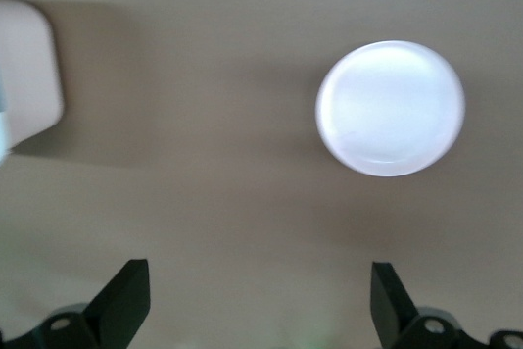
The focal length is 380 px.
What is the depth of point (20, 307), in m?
0.777
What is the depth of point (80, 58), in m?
0.580
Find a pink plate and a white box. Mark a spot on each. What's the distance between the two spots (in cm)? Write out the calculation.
Pink plate: pixel (391, 108), depth ≈ 51.1 cm
White box: pixel (2, 87), depth ≈ 46.6 cm
Gap across the image ≈ 49.4 cm
Depth gap = 51.1 − 46.6 = 4.5 cm
Straight-line distance = √(gap across the image² + depth gap²) = √(49.4² + 4.5²) = 49.6 cm
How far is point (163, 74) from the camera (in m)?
0.563
